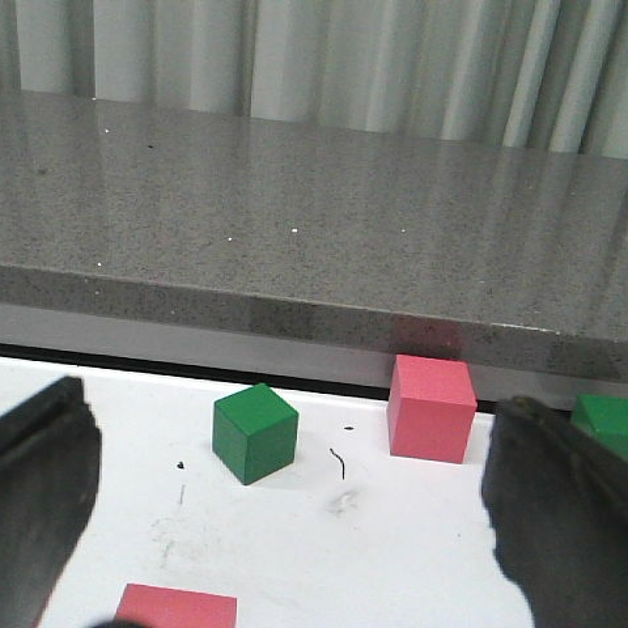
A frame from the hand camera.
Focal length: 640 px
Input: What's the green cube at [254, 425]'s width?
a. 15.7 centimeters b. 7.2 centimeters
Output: b.
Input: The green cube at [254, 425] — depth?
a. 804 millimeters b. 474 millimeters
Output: b.
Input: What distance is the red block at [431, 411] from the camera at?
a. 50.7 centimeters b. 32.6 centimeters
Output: a.
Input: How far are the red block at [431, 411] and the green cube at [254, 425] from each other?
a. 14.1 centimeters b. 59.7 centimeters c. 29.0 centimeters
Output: a.
